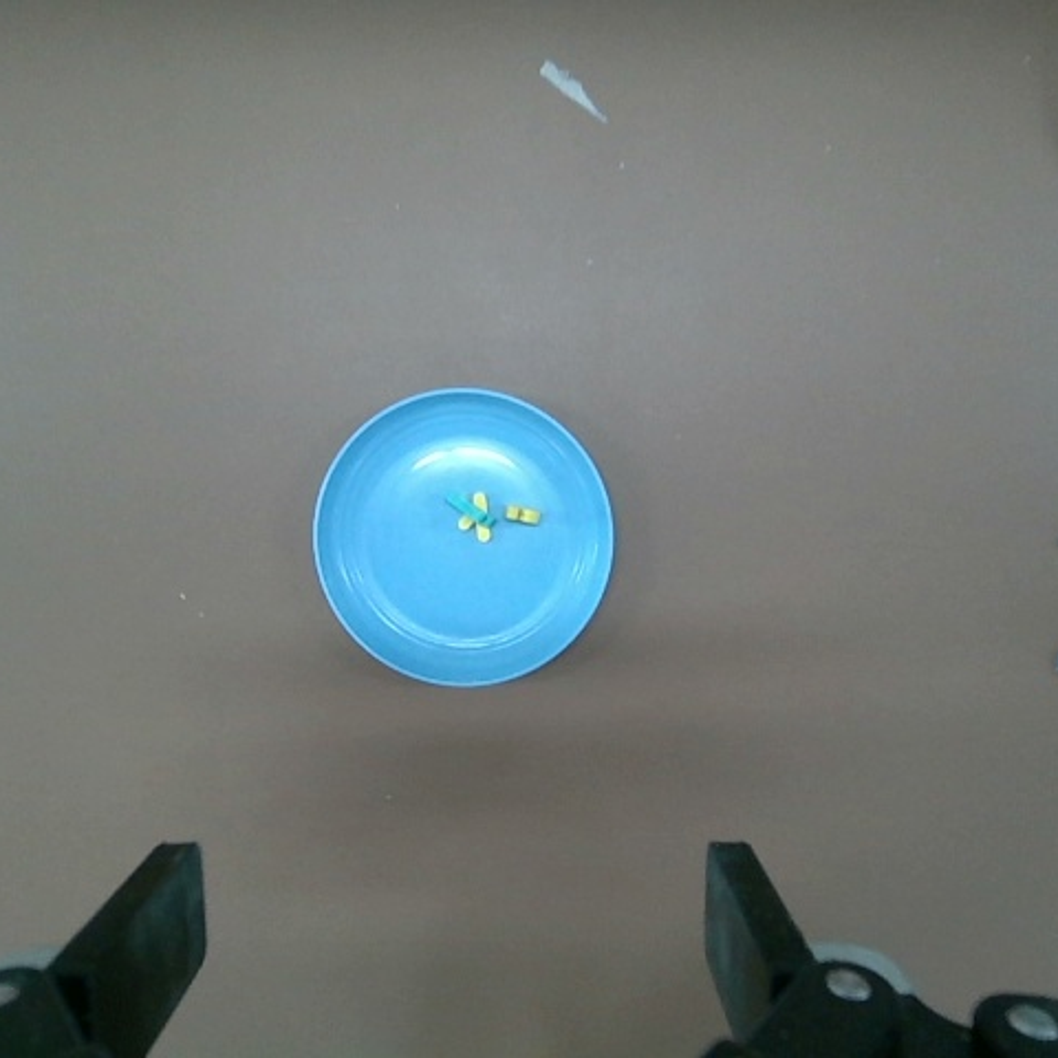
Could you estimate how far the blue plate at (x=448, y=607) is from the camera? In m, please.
Estimated at 0.584 m.
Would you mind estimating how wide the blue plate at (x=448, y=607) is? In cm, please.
Roughly 19.6 cm.
